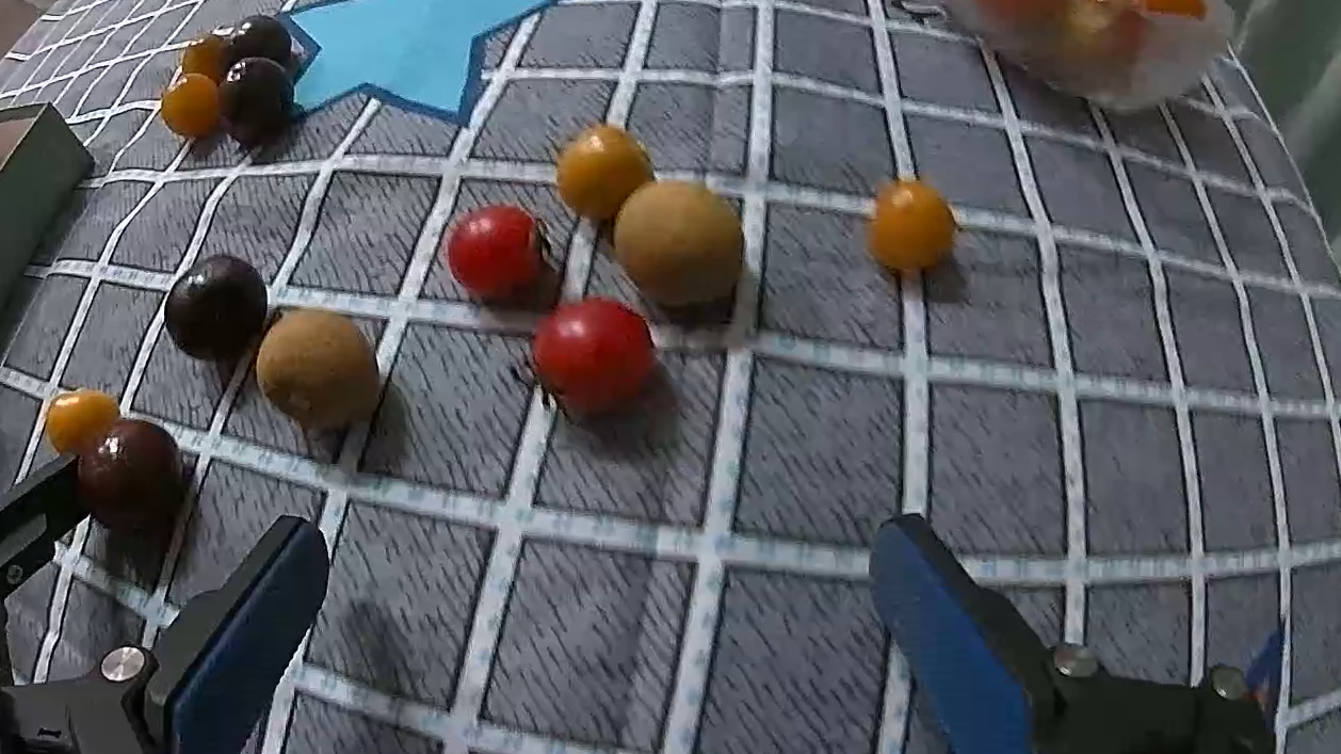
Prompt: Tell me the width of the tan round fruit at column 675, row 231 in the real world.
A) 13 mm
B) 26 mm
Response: B

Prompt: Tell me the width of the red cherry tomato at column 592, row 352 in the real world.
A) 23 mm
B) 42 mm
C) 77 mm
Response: A

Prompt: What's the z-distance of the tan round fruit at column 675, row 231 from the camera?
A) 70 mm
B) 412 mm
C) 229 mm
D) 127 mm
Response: D

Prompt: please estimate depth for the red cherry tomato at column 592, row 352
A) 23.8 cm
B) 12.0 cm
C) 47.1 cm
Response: B

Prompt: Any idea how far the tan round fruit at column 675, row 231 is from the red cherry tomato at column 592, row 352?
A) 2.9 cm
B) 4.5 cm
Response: A

